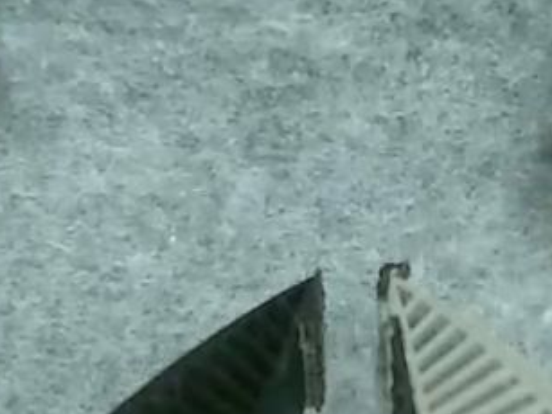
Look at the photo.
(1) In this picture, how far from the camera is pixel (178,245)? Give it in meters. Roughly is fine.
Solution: 0.16 meters
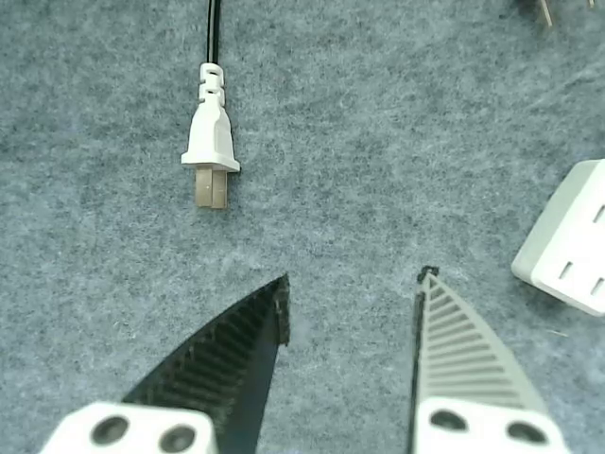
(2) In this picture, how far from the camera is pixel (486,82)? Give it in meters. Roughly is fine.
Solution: 0.16 meters
